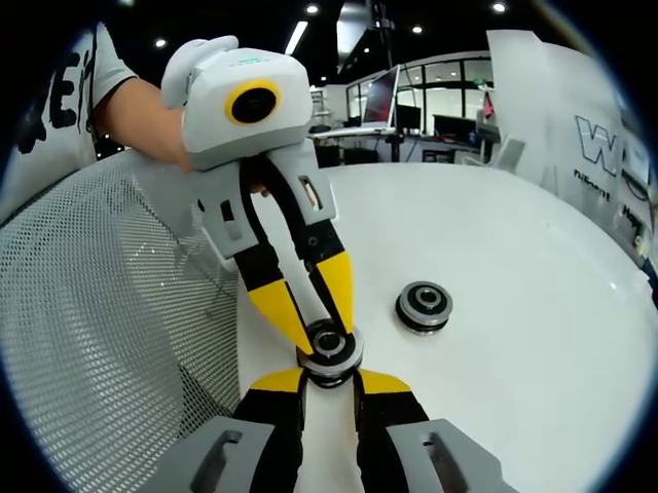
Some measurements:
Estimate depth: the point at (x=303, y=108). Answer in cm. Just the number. 8.5
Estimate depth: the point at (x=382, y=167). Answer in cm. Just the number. 58.2
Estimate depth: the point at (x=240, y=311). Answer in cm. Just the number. 17.4
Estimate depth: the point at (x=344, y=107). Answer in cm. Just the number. 385.2
